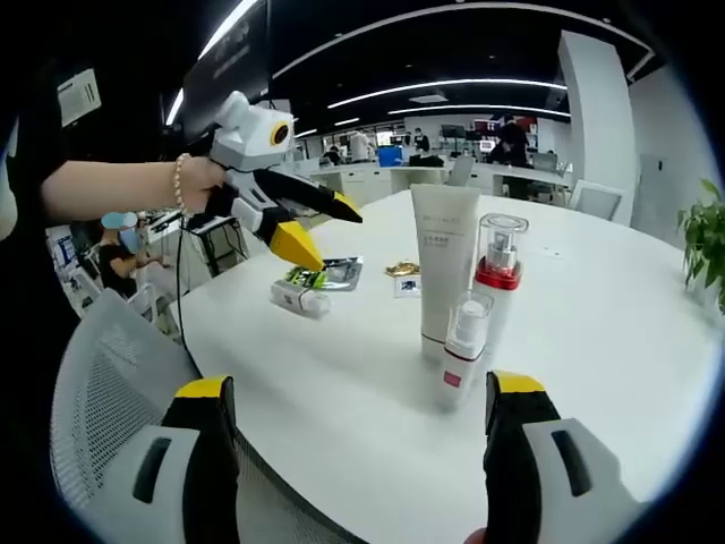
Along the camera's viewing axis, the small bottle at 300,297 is 0.367 metres out.
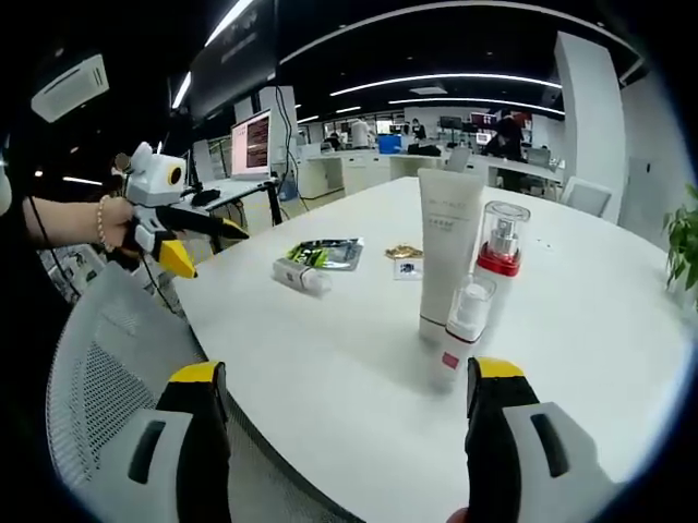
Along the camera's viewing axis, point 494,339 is 0.230 metres out.
